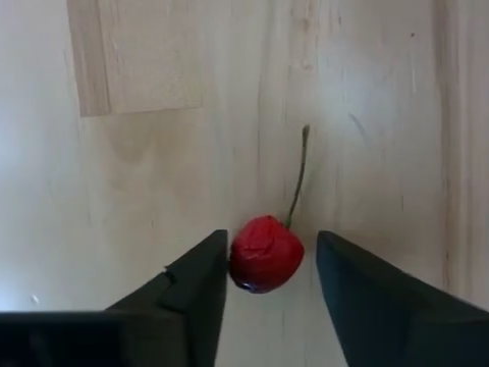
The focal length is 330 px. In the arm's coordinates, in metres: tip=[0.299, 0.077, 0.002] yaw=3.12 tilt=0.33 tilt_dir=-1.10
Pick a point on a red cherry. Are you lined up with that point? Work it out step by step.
Red cherry: at (266, 256)
Going straight down, the gripper lands at: (273, 244)
Offset right in the image ≈ -0.001 m
Offset up in the image ≈ -0.001 m
Image right, in the arm's axes = (cos(yaw), sin(yaw)) = (cos(3.12), sin(3.12)) = (-1.000, 0.022)
Image up, in the arm's axes = (-sin(yaw), cos(yaw)) = (-0.022, -1.000)
Move = offset right * image right + offset up * image up = -0.001 * (-1.000, 0.022) + (-0.001) * (-0.022, -1.000) = (0.001, 0.001) m
Target = tip + move = (0.299, 0.077) + (0.001, 0.001) = (0.300, 0.078) m
Distance to move = sqrt(0.001^2 + 0.001^2) = 0.001 m
Lined up (within 0.02 m)? 0.001 < 0.02, so yes
